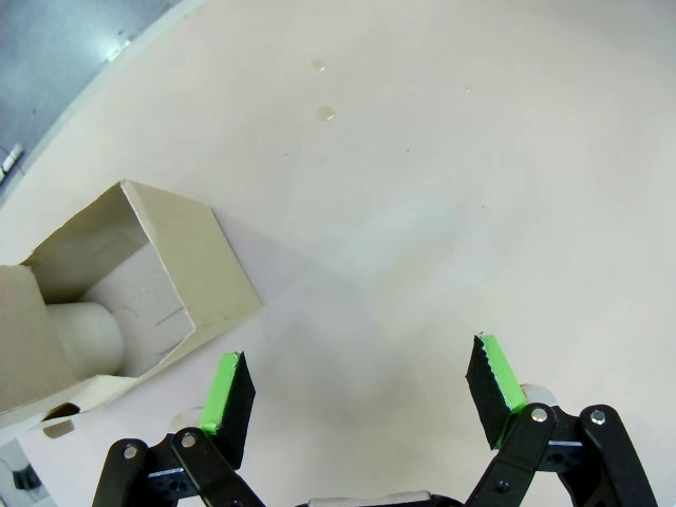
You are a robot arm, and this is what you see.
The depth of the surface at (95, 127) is 11.0 inches.
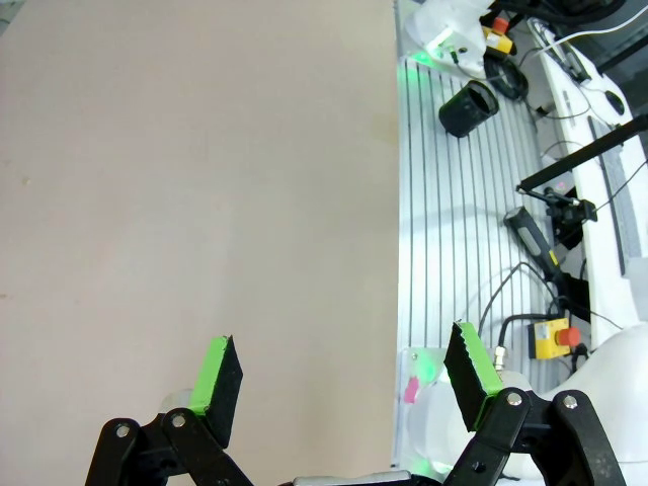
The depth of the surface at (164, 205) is 13.9 inches.
